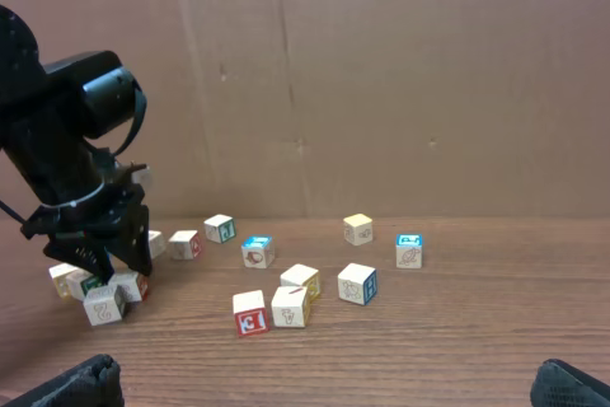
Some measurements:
Q: Width across the pale wooden cube @ x=291, y=299, please. Measure in m.
A: 0.037m
Q: Would you mind estimating how wide the white cube @ x=359, y=275 is in m?
A: 0.041m
Q: how far between the white cube @ x=359, y=275 and the hammer-print cube @ x=186, y=246
Measure in m.
A: 0.254m
Q: Hey, which is nearer the camera, the hammer-print cube @ x=186, y=246 or the pale wooden cube @ x=291, y=299?
A: The pale wooden cube
